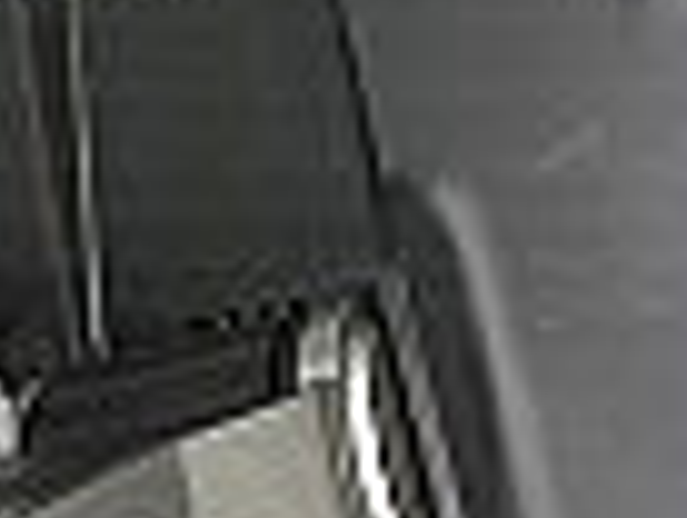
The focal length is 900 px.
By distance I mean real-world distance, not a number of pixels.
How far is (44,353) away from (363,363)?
24.3 cm

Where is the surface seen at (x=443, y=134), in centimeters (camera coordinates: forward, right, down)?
(41.3, 4.6, -5.7)

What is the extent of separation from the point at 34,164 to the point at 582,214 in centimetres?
31.2

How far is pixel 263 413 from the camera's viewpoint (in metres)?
0.305

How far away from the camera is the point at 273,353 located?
34.5cm

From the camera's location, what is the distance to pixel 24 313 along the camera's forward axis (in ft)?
1.687

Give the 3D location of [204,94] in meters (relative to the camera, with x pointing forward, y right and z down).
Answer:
(0.504, -0.078, -0.093)

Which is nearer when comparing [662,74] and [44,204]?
[662,74]

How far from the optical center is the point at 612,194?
0.384 meters

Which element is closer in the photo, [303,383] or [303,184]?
[303,383]

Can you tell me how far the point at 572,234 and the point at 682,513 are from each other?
12.1 centimetres

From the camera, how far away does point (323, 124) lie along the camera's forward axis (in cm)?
46.8

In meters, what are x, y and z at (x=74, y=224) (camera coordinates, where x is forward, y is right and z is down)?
(0.518, -0.155, -0.020)

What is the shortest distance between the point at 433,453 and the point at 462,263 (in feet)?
0.285

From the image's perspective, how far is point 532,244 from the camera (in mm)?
394

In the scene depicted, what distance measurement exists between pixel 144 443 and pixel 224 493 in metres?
0.030

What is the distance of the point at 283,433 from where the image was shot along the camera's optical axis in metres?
0.305

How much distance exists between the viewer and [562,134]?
1.295ft

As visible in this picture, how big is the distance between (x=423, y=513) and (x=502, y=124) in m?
0.172

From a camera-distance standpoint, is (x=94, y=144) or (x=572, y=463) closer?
(x=572, y=463)

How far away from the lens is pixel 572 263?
1.265 ft
